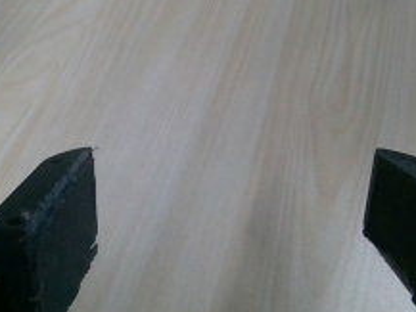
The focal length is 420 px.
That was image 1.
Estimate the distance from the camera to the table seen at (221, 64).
Around 23.7 centimeters.
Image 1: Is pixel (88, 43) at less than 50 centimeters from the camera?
Yes.
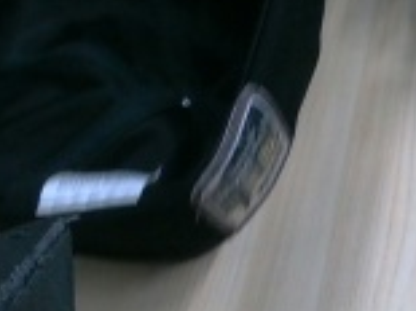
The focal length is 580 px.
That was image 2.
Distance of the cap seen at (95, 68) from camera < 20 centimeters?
No.
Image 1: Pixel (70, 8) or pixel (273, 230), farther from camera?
Pixel (70, 8).
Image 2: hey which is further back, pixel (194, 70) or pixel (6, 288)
Pixel (194, 70).
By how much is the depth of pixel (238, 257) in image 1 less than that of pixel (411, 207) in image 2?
6.4 centimeters.
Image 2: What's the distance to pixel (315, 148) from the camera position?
Around 26.0 centimeters.
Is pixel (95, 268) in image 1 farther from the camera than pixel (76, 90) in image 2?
No.
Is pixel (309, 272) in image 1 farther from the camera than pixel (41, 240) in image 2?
Yes.
